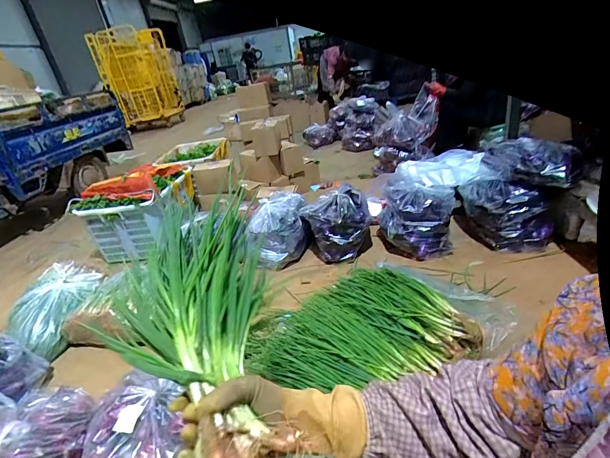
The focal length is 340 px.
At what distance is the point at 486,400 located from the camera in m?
0.318

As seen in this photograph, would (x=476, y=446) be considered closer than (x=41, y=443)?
Yes

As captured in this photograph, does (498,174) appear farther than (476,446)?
Yes

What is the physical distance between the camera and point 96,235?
6.144 ft

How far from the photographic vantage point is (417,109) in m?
2.340

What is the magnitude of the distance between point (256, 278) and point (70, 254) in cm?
135.6

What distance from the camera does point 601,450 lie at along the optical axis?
0.229 metres

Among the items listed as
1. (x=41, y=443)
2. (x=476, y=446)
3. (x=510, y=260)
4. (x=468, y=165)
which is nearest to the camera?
(x=476, y=446)

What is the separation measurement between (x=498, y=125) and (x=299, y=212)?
5.110 feet

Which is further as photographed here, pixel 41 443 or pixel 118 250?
pixel 118 250

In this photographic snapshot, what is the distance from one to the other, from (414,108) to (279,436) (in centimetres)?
239.2

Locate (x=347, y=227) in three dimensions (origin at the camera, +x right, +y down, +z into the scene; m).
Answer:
(0.187, -0.007, 1.491)

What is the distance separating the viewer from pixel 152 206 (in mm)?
1826

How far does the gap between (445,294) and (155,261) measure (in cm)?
160.1

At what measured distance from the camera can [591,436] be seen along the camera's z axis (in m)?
0.237

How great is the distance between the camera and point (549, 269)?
4.385ft

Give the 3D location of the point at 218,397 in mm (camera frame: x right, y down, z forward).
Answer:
(-80, 155, 312)

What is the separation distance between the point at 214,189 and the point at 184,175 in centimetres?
23.5

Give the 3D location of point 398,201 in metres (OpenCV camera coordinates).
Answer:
(0.406, -0.121, 1.469)

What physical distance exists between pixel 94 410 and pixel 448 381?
41.10 inches

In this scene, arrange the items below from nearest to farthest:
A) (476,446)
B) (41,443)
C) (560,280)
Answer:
(476,446) → (41,443) → (560,280)

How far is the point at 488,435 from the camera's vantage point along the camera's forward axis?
0.311m

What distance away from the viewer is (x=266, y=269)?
5.152 ft
